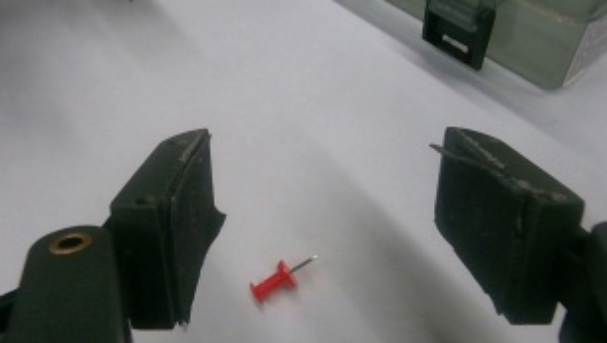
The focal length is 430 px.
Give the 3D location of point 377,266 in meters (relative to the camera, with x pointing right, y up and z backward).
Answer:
(0.022, -0.028, -0.130)

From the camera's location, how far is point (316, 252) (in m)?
0.136

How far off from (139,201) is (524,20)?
0.129m

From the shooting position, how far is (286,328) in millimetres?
125

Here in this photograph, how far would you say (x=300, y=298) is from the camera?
0.129 metres

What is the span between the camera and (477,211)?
87 millimetres

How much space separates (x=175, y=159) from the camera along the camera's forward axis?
0.280 feet

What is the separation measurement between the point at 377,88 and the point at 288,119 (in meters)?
0.037

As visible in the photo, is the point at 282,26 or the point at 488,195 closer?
the point at 488,195

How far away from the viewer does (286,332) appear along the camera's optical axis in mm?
124

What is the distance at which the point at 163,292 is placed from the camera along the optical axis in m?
0.072

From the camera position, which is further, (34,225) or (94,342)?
(34,225)

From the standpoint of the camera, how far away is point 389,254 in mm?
131

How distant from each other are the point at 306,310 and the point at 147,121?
110 mm

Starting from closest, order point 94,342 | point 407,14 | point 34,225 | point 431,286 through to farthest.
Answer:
point 94,342 < point 431,286 < point 34,225 < point 407,14

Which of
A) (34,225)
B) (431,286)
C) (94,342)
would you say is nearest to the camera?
(94,342)

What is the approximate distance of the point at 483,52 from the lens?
0.153m

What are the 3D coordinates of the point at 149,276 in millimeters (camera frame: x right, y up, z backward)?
(-26, -18, -71)

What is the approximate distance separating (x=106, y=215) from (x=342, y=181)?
0.297ft

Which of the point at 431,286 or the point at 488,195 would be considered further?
the point at 431,286

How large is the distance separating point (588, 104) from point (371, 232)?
0.285 ft

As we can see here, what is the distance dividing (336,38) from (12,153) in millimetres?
156

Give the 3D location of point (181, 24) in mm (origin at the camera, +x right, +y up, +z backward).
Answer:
(-63, 76, -222)
